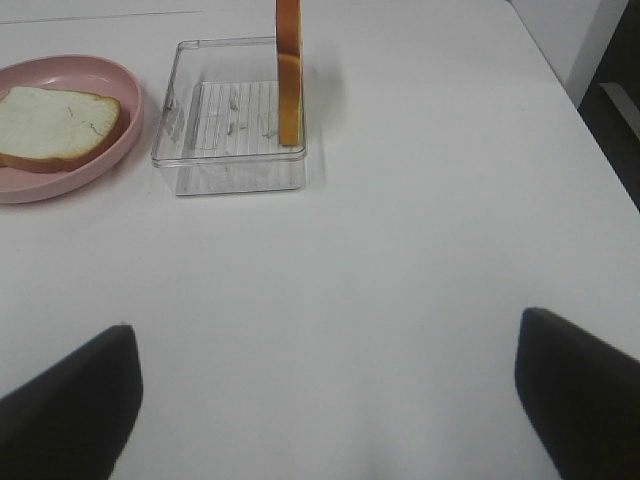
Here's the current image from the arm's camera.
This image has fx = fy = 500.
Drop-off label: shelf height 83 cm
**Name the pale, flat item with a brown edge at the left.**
A slice of bread

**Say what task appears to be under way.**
The gripper seems to be moving food between a dish and a bin.

**I'd like the distance from the camera to pixel [111, 456].**
About 10.4 cm

**With pixel [309, 226] as zero, what's the depth of pixel [486, 76]?**
About 13.1 cm

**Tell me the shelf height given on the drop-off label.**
83 cm

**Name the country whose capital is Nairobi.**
Nairobi is the capital of Kenya.

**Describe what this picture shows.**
A white table holds a pink plate with a slice of bread, a clear bin and an upright orange-brown strip, with two dark gripper fingers in the lower corners.

